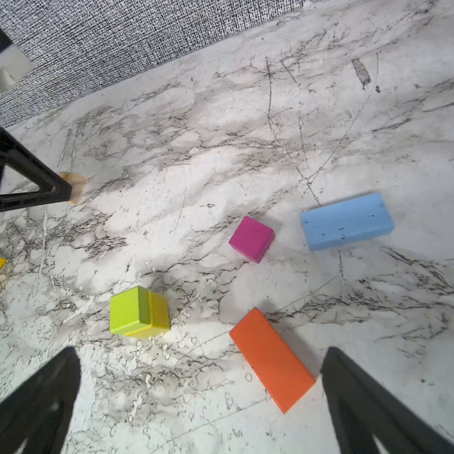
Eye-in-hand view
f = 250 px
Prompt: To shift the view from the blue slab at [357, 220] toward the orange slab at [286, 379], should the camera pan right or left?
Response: left

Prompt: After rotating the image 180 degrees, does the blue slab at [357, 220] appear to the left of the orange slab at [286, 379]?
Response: yes

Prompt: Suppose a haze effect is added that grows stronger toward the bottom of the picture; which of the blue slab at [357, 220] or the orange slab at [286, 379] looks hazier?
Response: the orange slab

